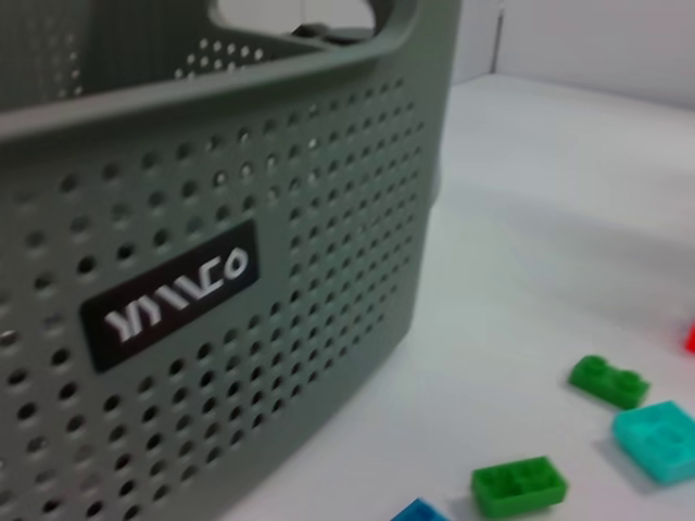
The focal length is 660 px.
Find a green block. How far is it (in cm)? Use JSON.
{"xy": [527, 485], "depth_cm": 24.3}
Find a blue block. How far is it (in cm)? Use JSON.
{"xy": [657, 433], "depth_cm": 27.3}
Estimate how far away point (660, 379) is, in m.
0.324
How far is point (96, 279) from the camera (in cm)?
15.3
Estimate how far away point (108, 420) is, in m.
0.170
